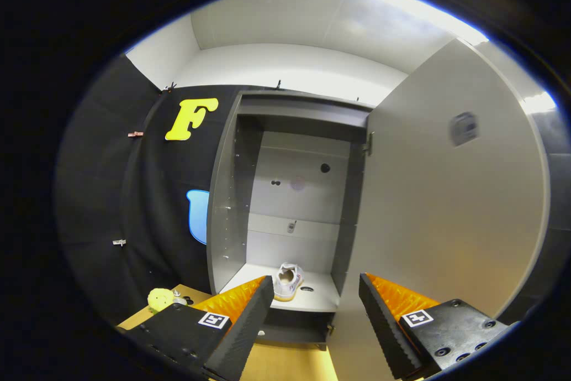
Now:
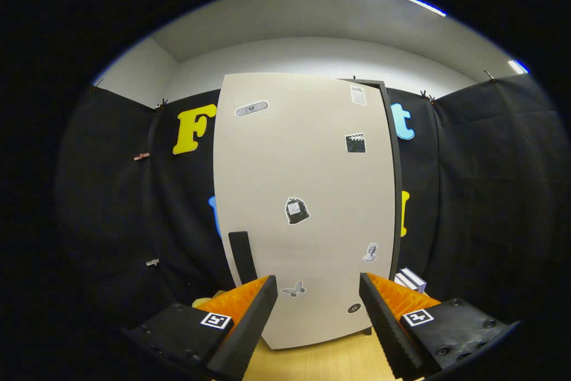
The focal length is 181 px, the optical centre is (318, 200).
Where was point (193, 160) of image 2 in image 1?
[181, 149]
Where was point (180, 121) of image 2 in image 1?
[180, 108]
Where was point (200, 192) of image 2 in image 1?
[180, 182]
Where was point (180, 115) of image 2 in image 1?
[182, 103]
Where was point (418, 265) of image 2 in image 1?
hidden
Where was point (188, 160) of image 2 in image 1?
[177, 148]
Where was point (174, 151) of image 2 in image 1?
[167, 136]
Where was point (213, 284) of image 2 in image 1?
[174, 276]
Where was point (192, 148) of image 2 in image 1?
[184, 137]
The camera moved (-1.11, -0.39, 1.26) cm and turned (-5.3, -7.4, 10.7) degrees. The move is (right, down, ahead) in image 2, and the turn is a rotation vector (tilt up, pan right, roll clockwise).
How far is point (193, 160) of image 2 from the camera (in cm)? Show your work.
Same point in image 1: (181, 149)
Lens distortion: too large to triangulate
Depth ≈ 72.8 cm
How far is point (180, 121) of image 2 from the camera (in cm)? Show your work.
Same point in image 1: (180, 108)
Lens distortion: too large to triangulate
Depth ≈ 69.6 cm
